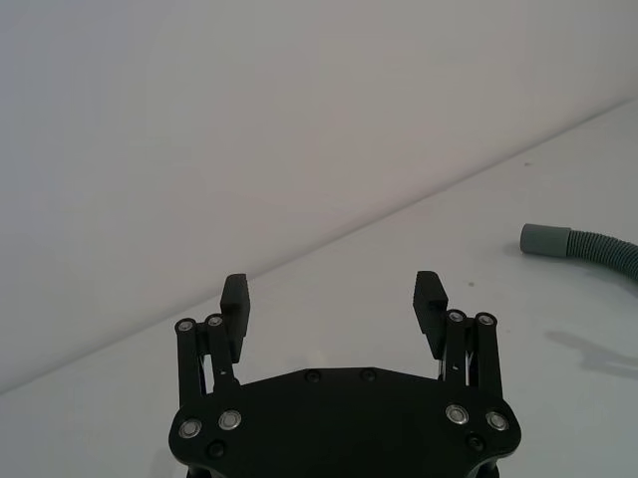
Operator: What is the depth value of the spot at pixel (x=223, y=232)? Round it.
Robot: Maybe 37cm.
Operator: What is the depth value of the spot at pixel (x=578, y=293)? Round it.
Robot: Maybe 31cm.
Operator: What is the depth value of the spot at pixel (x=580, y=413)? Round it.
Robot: Maybe 22cm.
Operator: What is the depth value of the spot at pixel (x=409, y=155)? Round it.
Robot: Maybe 49cm.
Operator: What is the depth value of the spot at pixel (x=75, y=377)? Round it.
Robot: Maybe 31cm.
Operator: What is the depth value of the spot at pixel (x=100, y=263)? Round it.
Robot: Maybe 32cm.
